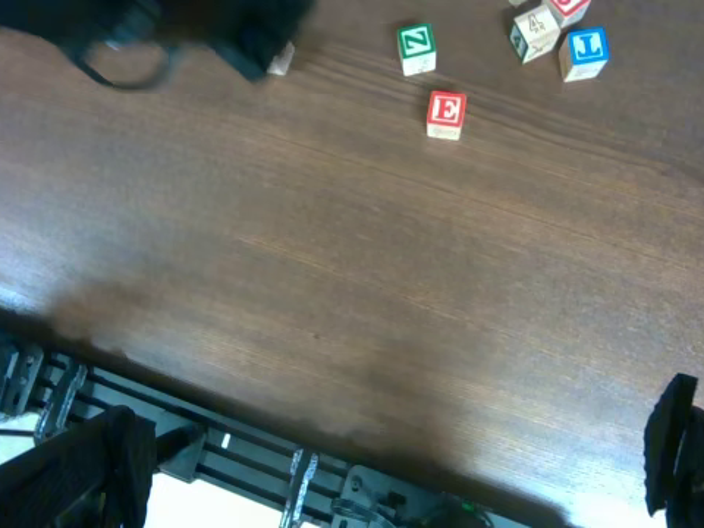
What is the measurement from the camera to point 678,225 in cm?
39.7

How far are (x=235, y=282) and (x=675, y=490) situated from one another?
16.10 inches

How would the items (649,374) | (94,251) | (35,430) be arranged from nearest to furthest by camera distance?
1. (649,374)
2. (35,430)
3. (94,251)

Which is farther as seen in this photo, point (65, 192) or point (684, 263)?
point (65, 192)

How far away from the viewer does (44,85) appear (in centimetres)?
50.7

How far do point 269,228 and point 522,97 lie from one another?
26.5 centimetres

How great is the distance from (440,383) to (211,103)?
0.347 meters

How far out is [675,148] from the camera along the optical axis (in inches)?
15.92

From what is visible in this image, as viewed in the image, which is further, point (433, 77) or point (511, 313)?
point (433, 77)

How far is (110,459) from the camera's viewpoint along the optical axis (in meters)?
0.082

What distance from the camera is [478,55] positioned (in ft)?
1.446

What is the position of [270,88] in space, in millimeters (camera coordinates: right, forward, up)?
(-79, 469, 172)

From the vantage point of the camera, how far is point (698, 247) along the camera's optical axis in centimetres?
39.3

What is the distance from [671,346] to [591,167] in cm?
16.8

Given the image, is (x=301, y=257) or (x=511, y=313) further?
(x=301, y=257)

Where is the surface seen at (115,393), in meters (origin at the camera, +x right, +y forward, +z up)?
(-0.215, 0.443, -0.118)

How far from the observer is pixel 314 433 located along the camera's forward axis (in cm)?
42.7

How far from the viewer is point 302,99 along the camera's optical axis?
0.463 meters

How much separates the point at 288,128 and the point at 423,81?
0.136 metres

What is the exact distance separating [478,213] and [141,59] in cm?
37.4

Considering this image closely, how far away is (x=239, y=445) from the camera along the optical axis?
1.381 ft

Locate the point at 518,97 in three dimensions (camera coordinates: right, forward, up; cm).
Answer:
(15.4, 43.1, 15.4)

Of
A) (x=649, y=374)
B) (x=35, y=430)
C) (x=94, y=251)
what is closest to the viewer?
(x=649, y=374)
